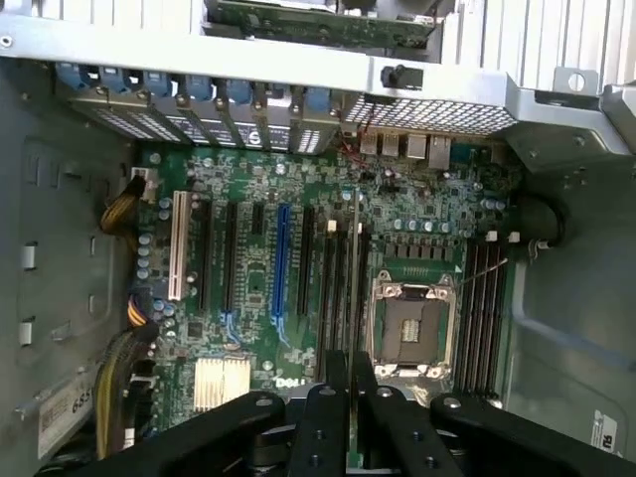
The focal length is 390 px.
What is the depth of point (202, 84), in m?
0.193
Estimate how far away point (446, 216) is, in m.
0.335
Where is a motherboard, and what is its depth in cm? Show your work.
Location: (261, 243)
Edge pixels: (132, 288), (460, 282)
Size in the image = sqrt((460 - 132)^2 + (288 - 282)^2) = 328 px
Real size: about 27.4 cm
Distance = focal length * real size / size in the image = 390 * 27.4 / 328 = 32.6 cm
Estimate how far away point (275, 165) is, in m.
0.320
